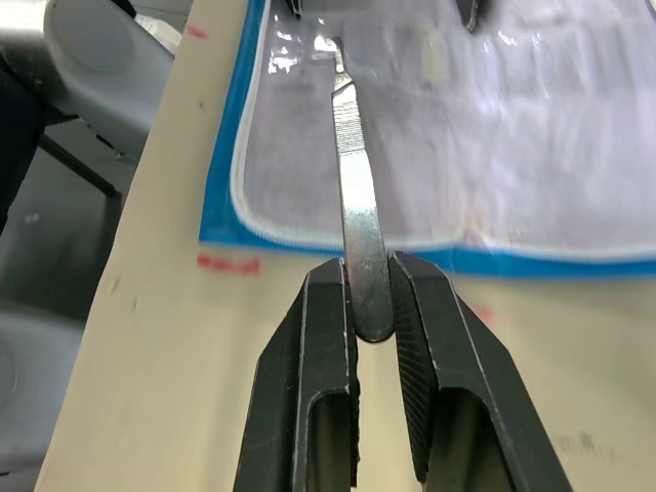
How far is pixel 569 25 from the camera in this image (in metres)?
0.170

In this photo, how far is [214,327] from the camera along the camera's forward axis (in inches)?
5.17

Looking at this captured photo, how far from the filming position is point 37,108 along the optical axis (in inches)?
10.72

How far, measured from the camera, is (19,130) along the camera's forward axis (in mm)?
251

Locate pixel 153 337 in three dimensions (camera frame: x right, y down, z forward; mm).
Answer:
(-56, 31, 128)

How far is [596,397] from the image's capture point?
0.140m

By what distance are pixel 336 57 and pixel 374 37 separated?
22mm

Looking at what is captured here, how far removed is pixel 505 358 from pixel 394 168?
0.320 feet

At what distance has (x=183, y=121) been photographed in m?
0.153

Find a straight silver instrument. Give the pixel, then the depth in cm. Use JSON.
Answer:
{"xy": [354, 186], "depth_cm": 11.9}

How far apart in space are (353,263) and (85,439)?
9.6cm

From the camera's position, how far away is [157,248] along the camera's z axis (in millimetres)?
137

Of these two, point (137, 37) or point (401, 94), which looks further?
point (137, 37)

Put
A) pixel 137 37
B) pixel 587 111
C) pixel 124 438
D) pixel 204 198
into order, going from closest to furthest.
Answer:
pixel 124 438 < pixel 204 198 < pixel 587 111 < pixel 137 37

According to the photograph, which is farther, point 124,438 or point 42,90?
point 42,90

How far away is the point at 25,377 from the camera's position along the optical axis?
0.241 metres

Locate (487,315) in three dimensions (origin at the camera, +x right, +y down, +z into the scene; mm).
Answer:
(56, 26, 141)

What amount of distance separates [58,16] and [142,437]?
28.3 cm
